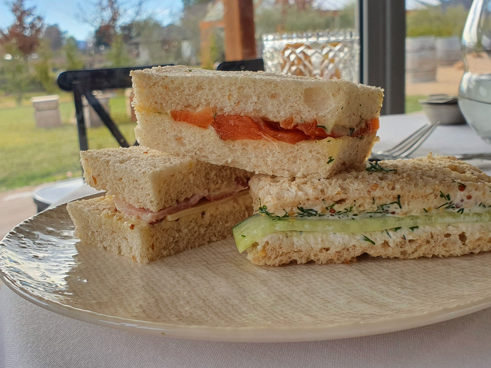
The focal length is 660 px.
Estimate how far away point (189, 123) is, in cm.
29.2
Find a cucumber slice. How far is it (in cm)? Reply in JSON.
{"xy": [355, 225], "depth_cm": 23.7}
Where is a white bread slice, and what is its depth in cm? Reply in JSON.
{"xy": [390, 243], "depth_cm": 23.2}
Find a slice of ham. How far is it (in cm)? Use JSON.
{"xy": [180, 206], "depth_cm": 27.6}
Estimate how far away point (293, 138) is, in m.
0.27
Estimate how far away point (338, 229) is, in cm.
23.6
